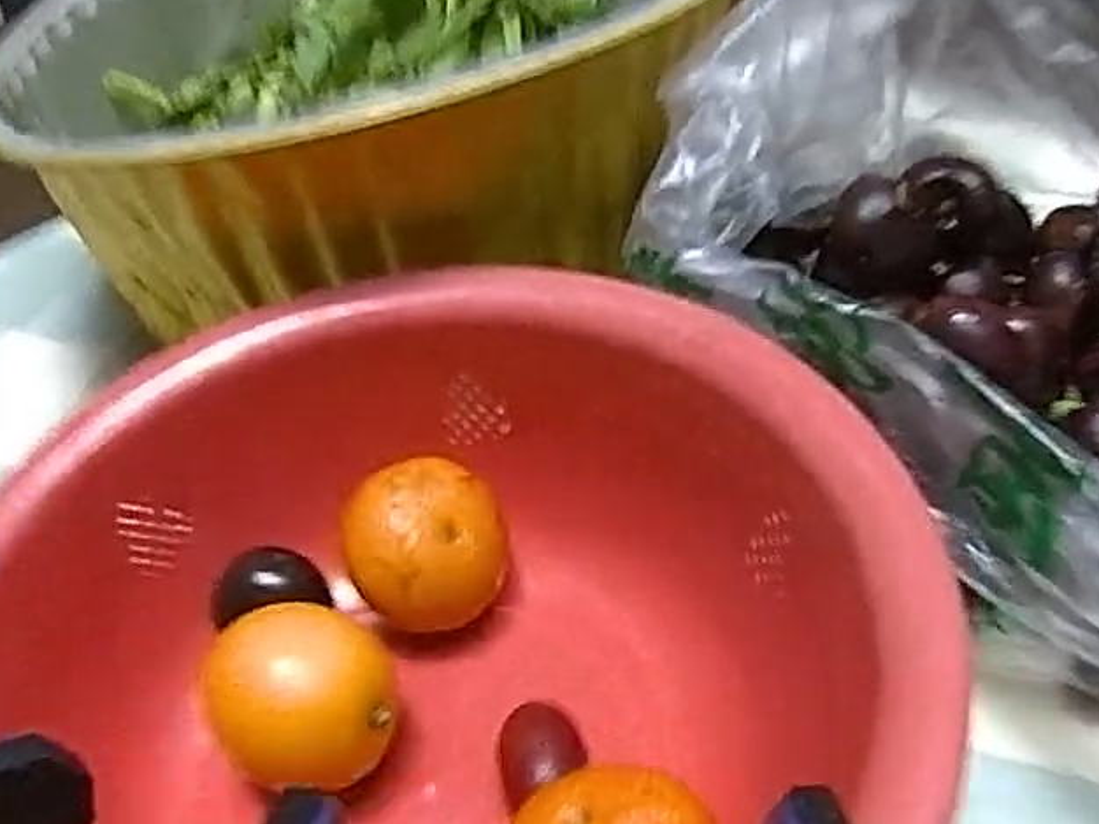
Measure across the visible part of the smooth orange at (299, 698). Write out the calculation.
Actual span: about 3.8 cm
Edges: (202, 698), (395, 698)
Apparent span = 395 - 202 = 193 px
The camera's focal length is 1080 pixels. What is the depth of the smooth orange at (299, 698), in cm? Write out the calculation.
Distance from the camera = focal length * actual span / apparent span = 1080 * 3.8 / 193 = 21.3 cm
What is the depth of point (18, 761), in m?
0.11
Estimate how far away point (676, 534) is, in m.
0.23
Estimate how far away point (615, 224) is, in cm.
27.0
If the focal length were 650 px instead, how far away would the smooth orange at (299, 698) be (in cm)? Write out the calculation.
Distance from the camera = focal length * actual span / apparent span = 650 * 3.8 / 193 = 12.8 cm
